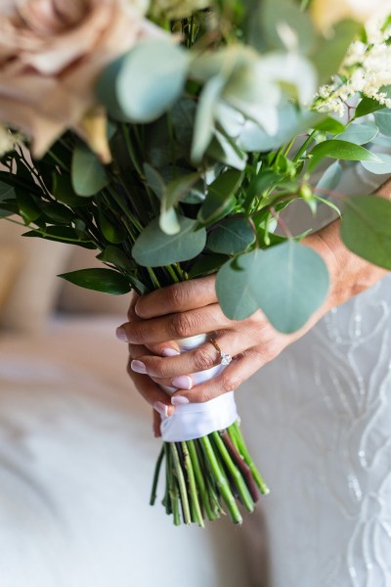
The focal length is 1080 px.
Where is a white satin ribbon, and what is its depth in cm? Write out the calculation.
Position in the image: (198, 412)
Edges: (192, 439), (205, 335)
Span in pixels = √((205 - 192)² + (439 - 335)²) = 105 px
Actual span ≈ 6.6 cm
Depth = focal length · actual span / span in pixels = 1080 · 6.6 / 105 = 67.9 cm
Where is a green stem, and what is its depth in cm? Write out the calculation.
Position in the image: (221, 480)
Edges: (202, 436), (238, 522)
Span in pixels = √((238 - 202)² + (522 - 436)²) = 93 px
Actual span ≈ 5.9 cm
Depth = focal length · actual span / span in pixels = 1080 · 5.9 / 93 = 68.5 cm
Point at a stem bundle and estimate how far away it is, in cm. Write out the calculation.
Position in the image: (208, 477)
Edges: (152, 490), (256, 468)
Span in pixels = √((256 - 152)² + (490 - 468)²) = 106 px
Actual span ≈ 6.9 cm
Depth = focal length · actual span / span in pixels = 1080 · 6.9 / 106 = 70.3 cm
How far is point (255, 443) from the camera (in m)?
0.862
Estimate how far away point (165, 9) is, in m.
0.487
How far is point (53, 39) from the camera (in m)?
0.454
